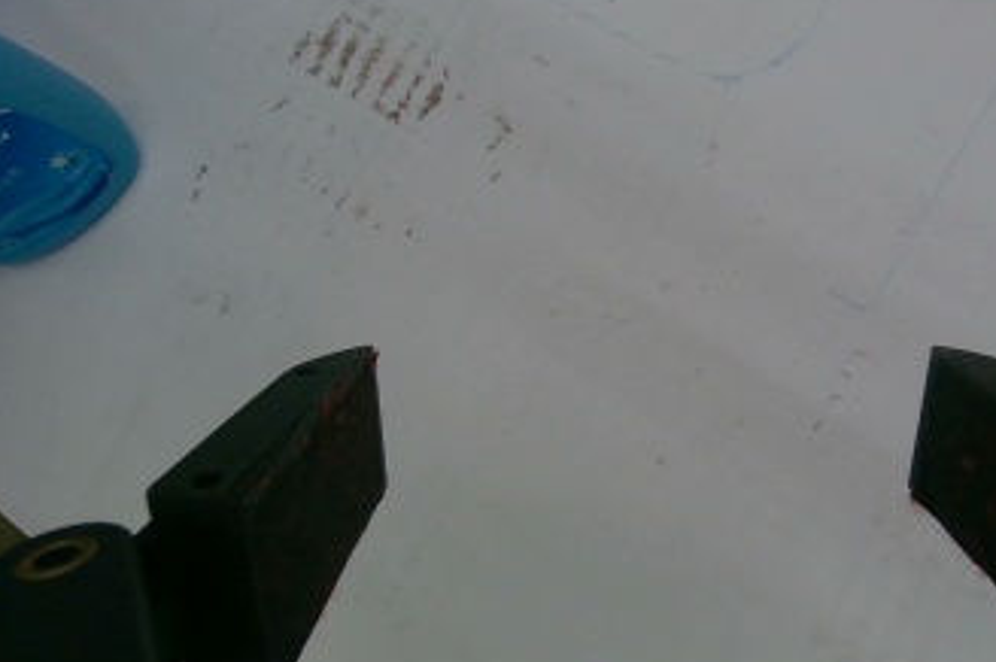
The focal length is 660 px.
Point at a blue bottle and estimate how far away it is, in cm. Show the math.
Position in the image: (37, 141)
Opposite edges: (39, 59), (39, 256)
Size in the image = 256 - 59 = 197 px
Physical size ≈ 8.5 cm
Depth = focal length · physical size / size in the image = 660 · 8.5 / 197 = 28.5 cm
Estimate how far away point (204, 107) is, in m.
0.309
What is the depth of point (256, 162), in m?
0.302
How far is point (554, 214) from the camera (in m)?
0.283
